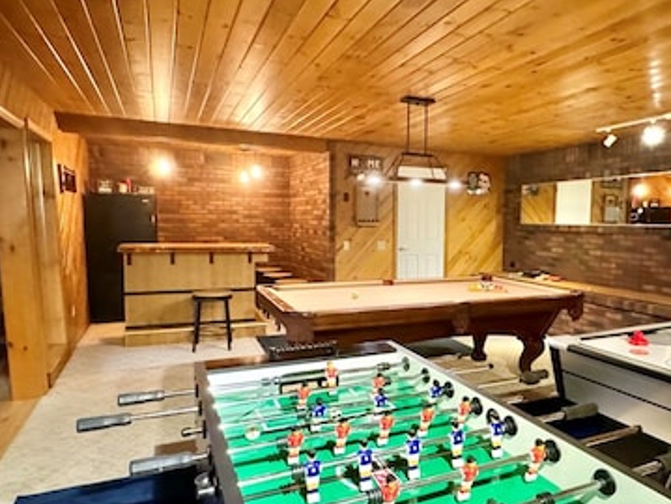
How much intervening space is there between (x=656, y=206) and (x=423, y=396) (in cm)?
467

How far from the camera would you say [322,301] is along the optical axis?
3630mm

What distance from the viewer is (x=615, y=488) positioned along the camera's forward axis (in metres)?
1.06

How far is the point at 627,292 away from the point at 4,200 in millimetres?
5757

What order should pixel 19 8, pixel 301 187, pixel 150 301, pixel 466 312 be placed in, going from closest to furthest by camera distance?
pixel 19 8 → pixel 466 312 → pixel 150 301 → pixel 301 187

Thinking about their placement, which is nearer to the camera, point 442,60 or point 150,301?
point 442,60

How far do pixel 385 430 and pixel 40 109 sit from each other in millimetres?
4213

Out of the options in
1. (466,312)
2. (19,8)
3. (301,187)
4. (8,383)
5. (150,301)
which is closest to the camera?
(19,8)

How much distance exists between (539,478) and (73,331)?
4.99 meters

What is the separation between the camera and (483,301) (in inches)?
141

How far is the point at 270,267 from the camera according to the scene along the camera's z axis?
8.38 metres

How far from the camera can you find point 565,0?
216cm

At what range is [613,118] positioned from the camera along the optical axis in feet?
14.6

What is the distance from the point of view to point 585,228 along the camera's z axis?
5703 millimetres

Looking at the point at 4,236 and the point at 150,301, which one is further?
the point at 150,301

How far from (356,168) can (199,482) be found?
12.2ft

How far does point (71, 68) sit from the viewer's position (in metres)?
3.56

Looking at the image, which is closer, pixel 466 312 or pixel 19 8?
pixel 19 8

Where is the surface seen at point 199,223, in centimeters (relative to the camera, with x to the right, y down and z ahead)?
(-214, -45, 820)

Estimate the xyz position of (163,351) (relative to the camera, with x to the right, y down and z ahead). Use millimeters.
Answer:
(-1718, 1042, 5178)

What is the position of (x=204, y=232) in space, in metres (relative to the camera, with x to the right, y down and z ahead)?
(-2.06, -0.30, 8.23)

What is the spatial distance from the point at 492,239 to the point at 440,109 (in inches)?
129

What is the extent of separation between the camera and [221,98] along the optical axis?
426 centimetres
